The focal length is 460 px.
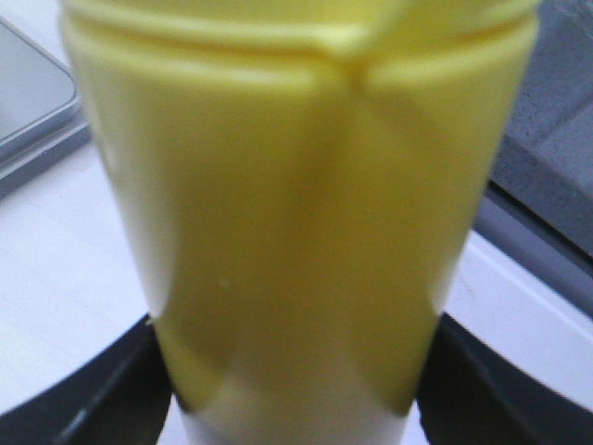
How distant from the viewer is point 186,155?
6.4 cm

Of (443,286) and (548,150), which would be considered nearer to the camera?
(443,286)

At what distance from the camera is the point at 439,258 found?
0.11 meters

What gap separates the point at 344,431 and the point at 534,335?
1.176 ft

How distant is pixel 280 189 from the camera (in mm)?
62

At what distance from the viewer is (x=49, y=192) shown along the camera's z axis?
278mm

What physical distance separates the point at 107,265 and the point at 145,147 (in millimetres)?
222

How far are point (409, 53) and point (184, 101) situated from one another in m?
0.05

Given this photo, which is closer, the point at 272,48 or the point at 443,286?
the point at 272,48

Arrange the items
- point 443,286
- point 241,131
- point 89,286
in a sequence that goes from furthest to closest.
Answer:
1. point 89,286
2. point 443,286
3. point 241,131

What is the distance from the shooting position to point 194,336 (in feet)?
0.26

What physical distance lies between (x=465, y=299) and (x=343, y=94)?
339 millimetres

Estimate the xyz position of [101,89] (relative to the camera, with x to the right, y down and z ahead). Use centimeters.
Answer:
(-3.5, -2.2, 8.3)

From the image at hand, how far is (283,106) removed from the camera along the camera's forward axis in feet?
0.21

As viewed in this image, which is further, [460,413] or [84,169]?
[84,169]

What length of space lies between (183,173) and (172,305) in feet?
0.08

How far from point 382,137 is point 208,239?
34 mm

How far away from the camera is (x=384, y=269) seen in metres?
0.07

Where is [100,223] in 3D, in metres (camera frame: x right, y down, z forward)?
(-0.118, 0.007, 0.281)

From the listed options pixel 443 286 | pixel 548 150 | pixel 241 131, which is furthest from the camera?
pixel 548 150

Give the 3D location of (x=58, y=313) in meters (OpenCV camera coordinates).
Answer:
(-0.124, 0.054, 0.243)

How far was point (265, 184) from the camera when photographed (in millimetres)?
62

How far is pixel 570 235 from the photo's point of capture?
14.98 inches
